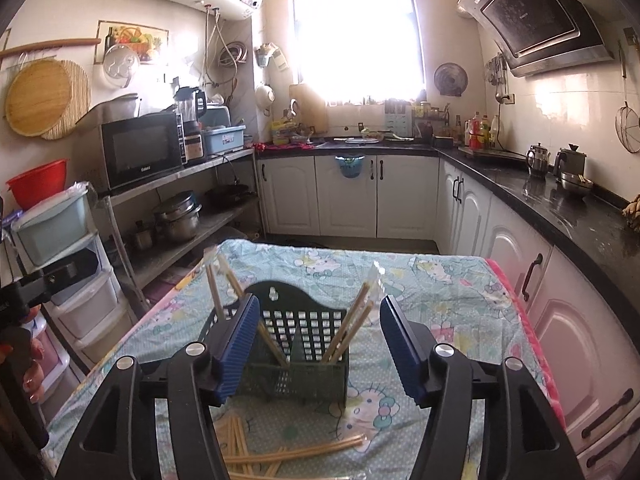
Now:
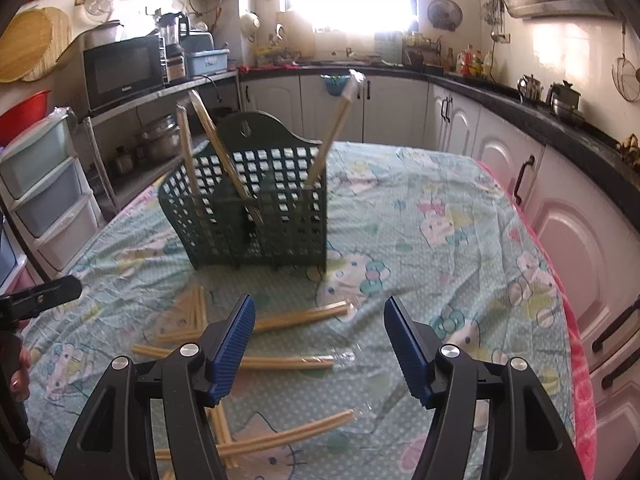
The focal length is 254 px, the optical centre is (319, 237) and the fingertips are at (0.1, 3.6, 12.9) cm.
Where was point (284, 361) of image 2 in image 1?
out of view
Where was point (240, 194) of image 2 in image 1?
[271, 348]
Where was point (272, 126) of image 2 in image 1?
[298, 293]
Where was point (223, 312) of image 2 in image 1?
[259, 440]
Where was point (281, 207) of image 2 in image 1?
[306, 358]
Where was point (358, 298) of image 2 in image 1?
[371, 432]
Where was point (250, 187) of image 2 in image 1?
[279, 337]
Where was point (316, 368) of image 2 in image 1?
out of view
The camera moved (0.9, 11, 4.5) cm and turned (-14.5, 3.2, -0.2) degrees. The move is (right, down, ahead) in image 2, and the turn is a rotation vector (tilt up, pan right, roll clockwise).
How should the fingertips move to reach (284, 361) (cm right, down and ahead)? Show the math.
Same point in image 1: out of view, so can't triangulate
Depth by eye ≈ 19.3 cm
Right of the camera ≈ -2.9 cm
Down from the camera ≈ 10.3 cm
From the fingertips = (right, down, depth) − fingertips = (-2.9, 10.3, 19.3) − (0.1, 3.6, 12.9) = (-3.0, 6.7, 6.4) cm
Between the fingers? no
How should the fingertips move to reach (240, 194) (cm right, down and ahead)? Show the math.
Same point in image 1: (271, 348)
Lens distortion: too large to triangulate
Depth by eye ≈ 26.8 cm
Right of the camera ≈ -8.7 cm
Down from the camera ≈ -4.8 cm
From the fingertips = (right, down, depth) − fingertips = (-8.7, -4.8, 26.8) − (0.1, 3.6, 12.9) = (-8.8, -8.4, 13.9) cm
Between the fingers? no
